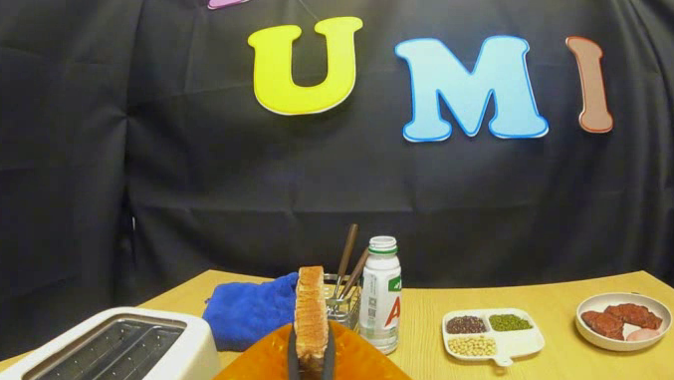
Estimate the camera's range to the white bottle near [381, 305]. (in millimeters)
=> 423 millimeters, roughly.
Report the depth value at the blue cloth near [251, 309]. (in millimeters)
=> Its depth is about 476 millimeters.
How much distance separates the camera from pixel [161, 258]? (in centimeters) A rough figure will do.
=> Somewhere near 93 centimeters.
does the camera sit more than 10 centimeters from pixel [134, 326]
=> Yes.
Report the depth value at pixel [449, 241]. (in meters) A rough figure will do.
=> Maybe 0.74 meters.
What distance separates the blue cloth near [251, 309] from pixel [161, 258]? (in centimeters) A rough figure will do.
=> About 62 centimeters.
